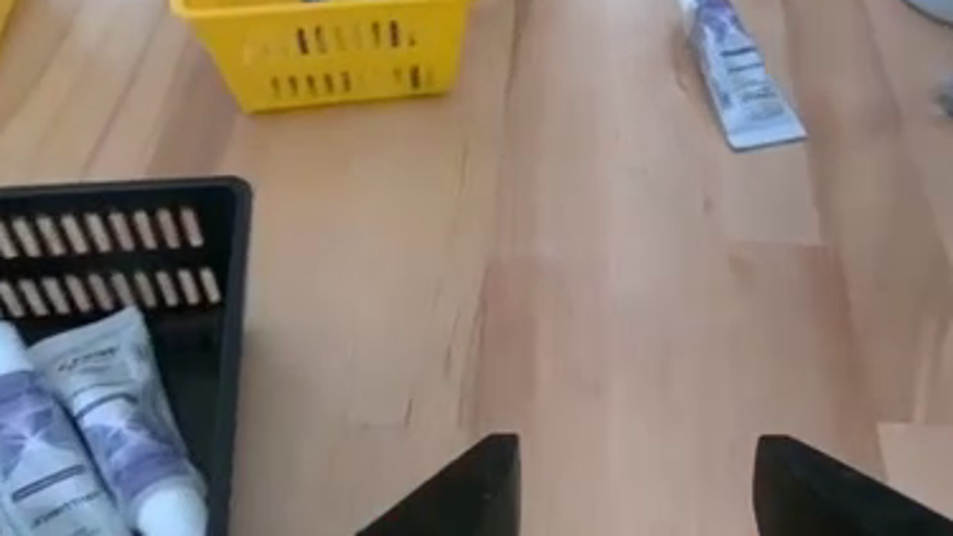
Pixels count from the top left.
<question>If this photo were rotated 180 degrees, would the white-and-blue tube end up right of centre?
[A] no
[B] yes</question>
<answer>[A] no</answer>
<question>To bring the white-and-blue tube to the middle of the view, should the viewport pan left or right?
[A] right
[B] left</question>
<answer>[A] right</answer>
